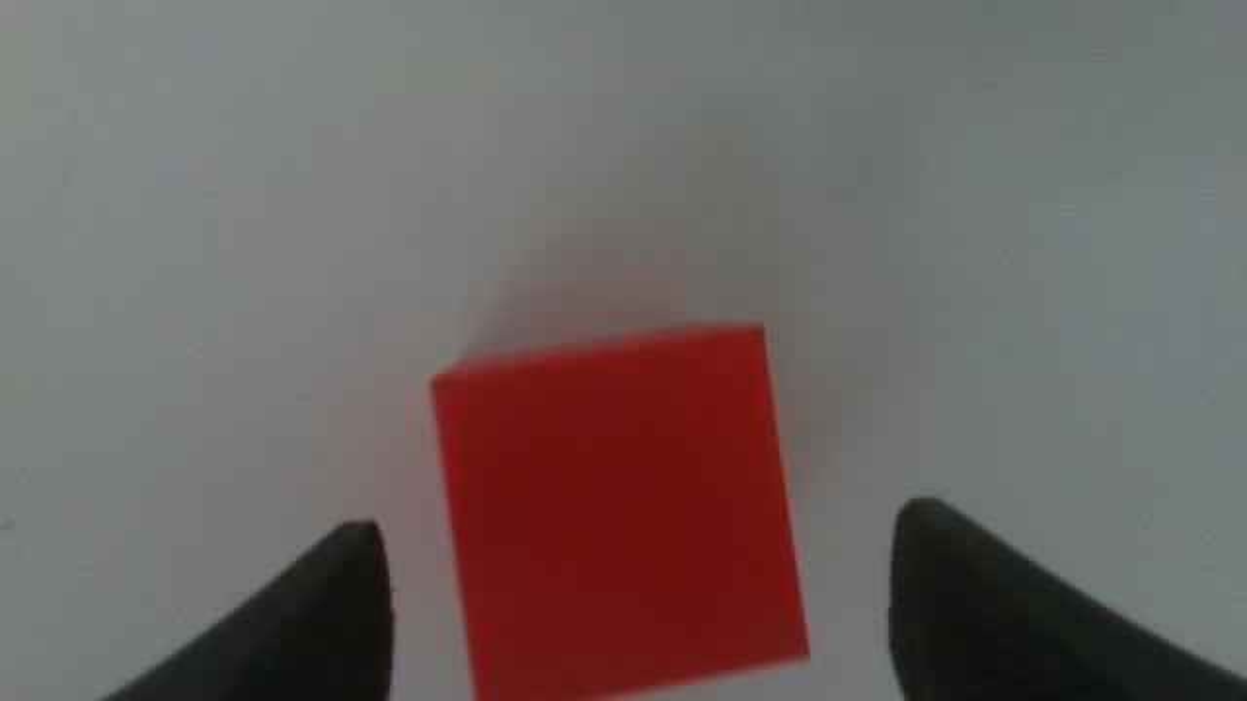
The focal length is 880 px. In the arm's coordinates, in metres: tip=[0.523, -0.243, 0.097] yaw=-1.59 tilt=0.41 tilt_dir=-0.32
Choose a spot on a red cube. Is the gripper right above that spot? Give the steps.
Red cube: pixel (622, 509)
Where the gripper would land: (639, 535)
Offset right in the image ≈ -0.003 m
Offset up in the image ≈ 0.005 m
Image right, in the arm's axes = (cos(yaw), sin(yaw)) = (cos(-1.59), sin(-1.59)) = (-0.019, -1.000)
Image up, in the arm's axes = (-sin(yaw), cos(yaw)) = (1.000, -0.019)
Move = offset right × image right + offset up × image up = -0.003 × (-0.019, -1.000) + 0.005 × (1.000, -0.019) = (0.005, 0.003) m
Goal = tip + move = (0.523, -0.243) + (0.005, 0.003) = (0.528, -0.240) m
Distance to move = √(0.005² + 0.003²) = 0.006 m
Lined up (within 0.02 m)? 0.006 < 0.02, so yes
